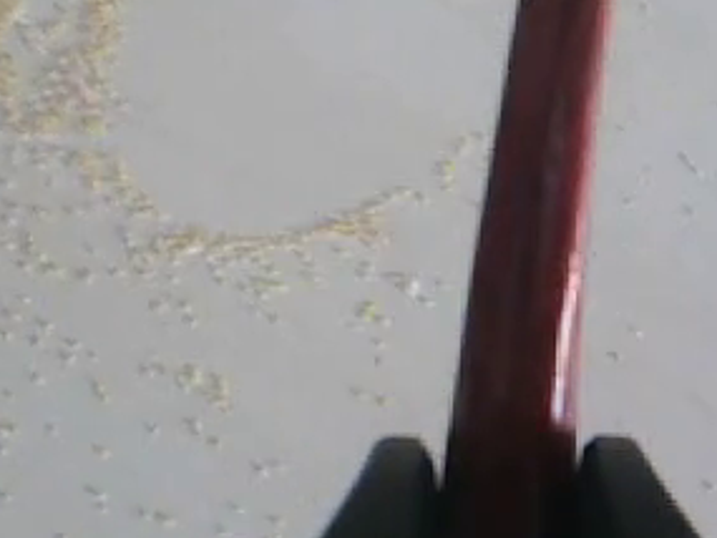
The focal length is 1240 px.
Estimate the depth separation of the surface at (106, 64) relative to the surface at (449, 511). Answer in a sentence.
The surface at (106, 64) sits deeper in the scene than the surface at (449, 511), by 17.6 centimetres.
Please report the distance between the lens and the surface at (293, 403). Answer in a sentence.
Relative to the camera, the surface at (293, 403) sits at a depth of 28.5 centimetres.
Say how far the surface at (106, 64) is from the surface at (54, 214). Reply in plain English.
Straight-line distance, the surface at (106, 64) to the surface at (54, 214): 3.5 centimetres.
How far away from the viewer does the surface at (350, 385) sit? Answer in a sentence.
Along the camera's viewing axis, the surface at (350, 385) is 28.6 centimetres out.
Quick one: depth of the surface at (71, 23)? Answer in a sentence.
Measured from the camera, the surface at (71, 23) is 28.4 centimetres away.
How far is the surface at (54, 214) from me, looking through this camera? Answer in a sentence.
The surface at (54, 214) lies at roughly 28.1 centimetres from the camera.
